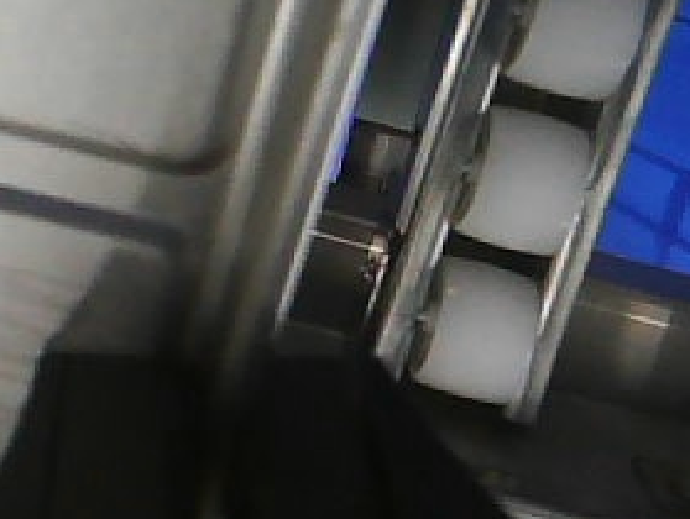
Operator: Camera distance of the point at x=481, y=428? Answer in cm. Number only.
Robot: 27.1
Operator: Which one is farther, camera-wise: the point at x=132, y=322 or the point at x=518, y=43?
Robot: point at x=518, y=43
Operator: How far is the point at x=377, y=238 from me, looking through this camera? Answer in cm. Number only.
Robot: 27.3
